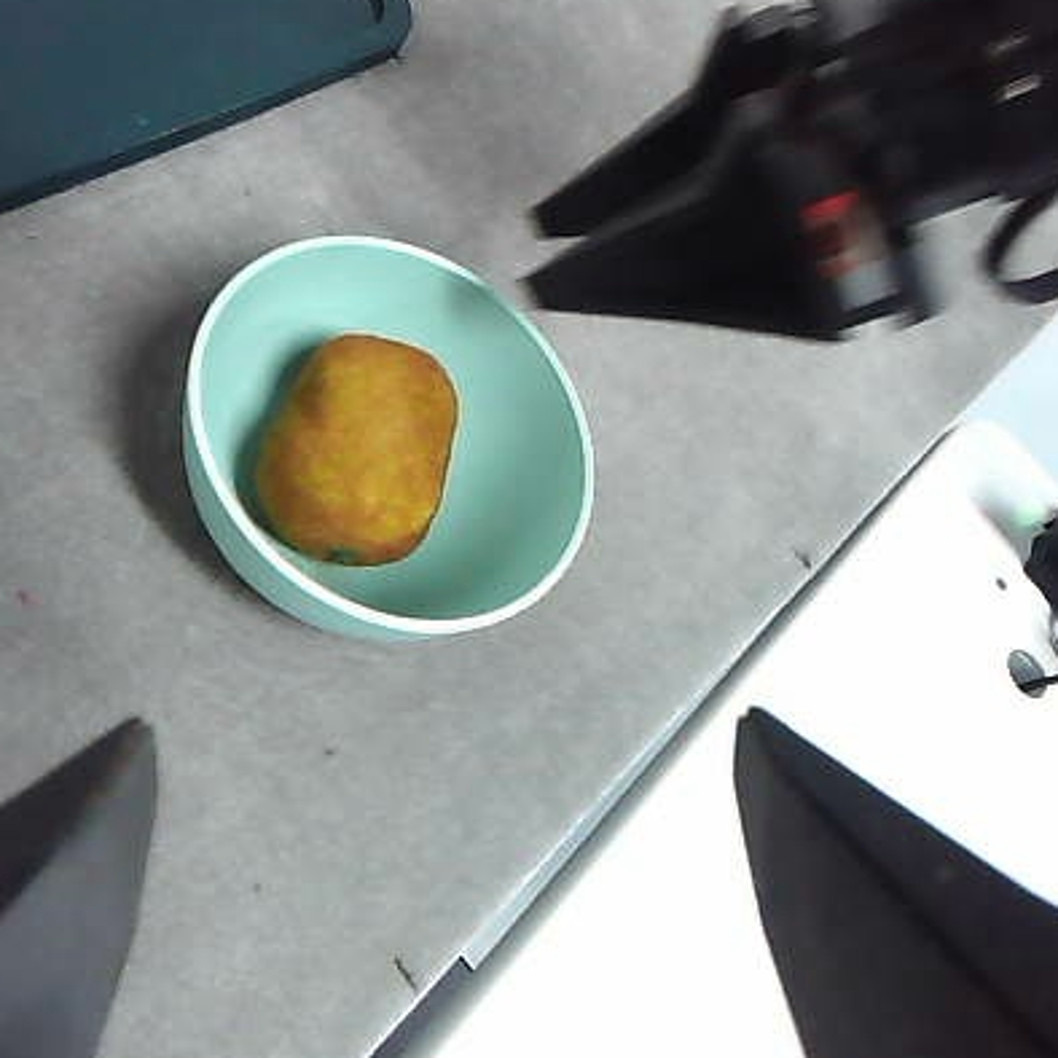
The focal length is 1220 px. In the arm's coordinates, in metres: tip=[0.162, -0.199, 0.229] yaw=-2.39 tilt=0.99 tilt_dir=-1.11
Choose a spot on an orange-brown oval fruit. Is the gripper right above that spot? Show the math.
Orange-brown oval fruit: at (361, 433)
Where the gripper would land: (89, 1032)
Error right in the image ≈ 0.041 m
Error up in the image ≈ 0.145 m
Image right, in the arm's axes = (cos(yaw), sin(yaw)) = (cos(-2.39), sin(-2.39)) = (-0.731, -0.683)
Image up, in the arm's axes = (-sin(yaw), cos(yaw)) = (0.683, -0.731)
Move = error right · image right + error up · image up = 0.041 · (-0.731, -0.683) + 0.145 · (0.683, -0.731) = (0.069, -0.134) m
Target = tip + move = (0.162, -0.199) + (0.069, -0.134) = (0.231, -0.333) m
Distance to move = √(0.069² + (-0.134)²) = 0.151 m
Lined up (within 0.02 m)? 0.151 ≥ 0.02, so no
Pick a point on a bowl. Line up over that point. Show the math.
Bowl: at (503, 535)
Where the gripper would land: (89, 1032)
Error right in the image ≈ 0.092 m
Error up in the image ≈ 0.133 m
Image right, in the arm's axes = (cos(yaw), sin(yaw)) = (cos(-2.39), sin(-2.39)) = (-0.731, -0.683)
Image up, in the arm's axes = (-sin(yaw), cos(yaw)) = (0.683, -0.731)
Move = error right · image right + error up · image up = 0.092 · (-0.731, -0.683) + 0.133 · (0.683, -0.731) = (0.024, -0.160) m
Target = tip + move = (0.162, -0.199) + (0.024, -0.160) = (0.186, -0.359) m
Distance to move = √(0.024² + (-0.160)²) = 0.162 m
Lined up before the move (within 0.02 m)? 0.162 ≥ 0.02, so no
